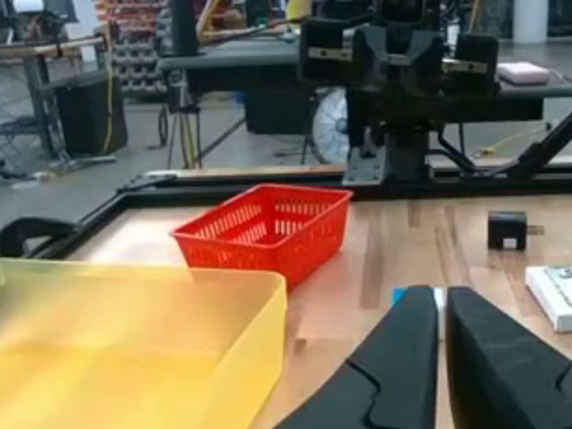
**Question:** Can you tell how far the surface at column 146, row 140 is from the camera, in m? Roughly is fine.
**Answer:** Roughly 3.83 meters.

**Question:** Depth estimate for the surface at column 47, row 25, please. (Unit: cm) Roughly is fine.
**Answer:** That's 378 centimeters.

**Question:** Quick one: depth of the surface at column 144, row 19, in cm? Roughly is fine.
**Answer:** The surface at column 144, row 19 sits about 362 centimeters away.

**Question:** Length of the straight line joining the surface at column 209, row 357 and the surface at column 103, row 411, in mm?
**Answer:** Approximately 77 millimeters.

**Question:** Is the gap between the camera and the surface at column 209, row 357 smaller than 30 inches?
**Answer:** Yes

